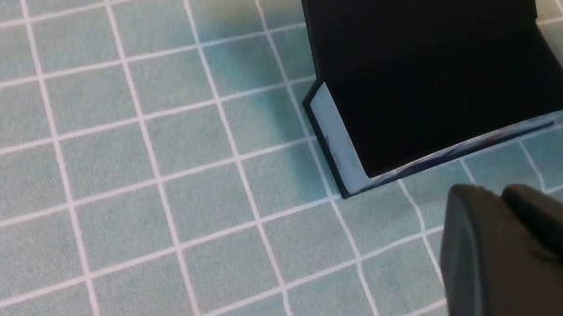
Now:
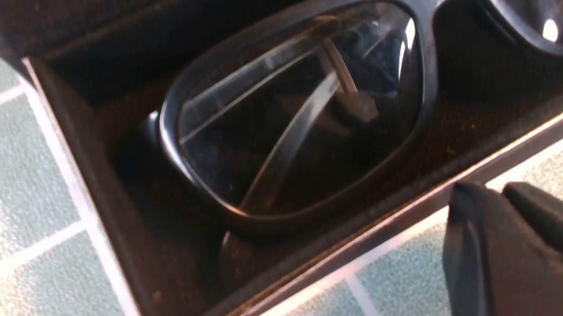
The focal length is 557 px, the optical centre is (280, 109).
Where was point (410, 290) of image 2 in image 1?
[431, 180]
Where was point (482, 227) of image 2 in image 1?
on the gripper
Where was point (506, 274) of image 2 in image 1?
on the gripper
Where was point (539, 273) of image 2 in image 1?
on the gripper
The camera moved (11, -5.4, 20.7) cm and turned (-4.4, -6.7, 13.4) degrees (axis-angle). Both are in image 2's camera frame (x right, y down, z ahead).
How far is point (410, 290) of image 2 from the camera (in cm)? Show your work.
In image 1: (431, 180)
Lens distortion: small
Without the rotation = (431, 180) rotated by (4.4, 6.7, -13.4) degrees = (510, 93)
Parallax in y = 93 - 290 = -197 px
Pixels from centre = 93 - 109 = -16 px
Depth = (focal length · move down - pixels from centre · move ahead) / parallax = (557 · (-5.4) - (-16) · 20.7) / (-197) = (-3007.8 - (-331.2)) / (-197) = -2676.6 / (-197) = 13.6 cm
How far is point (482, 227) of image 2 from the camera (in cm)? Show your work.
In image 1: it moves with the camera, so can't triangulate
Depth by eye ≈ 9.2 cm
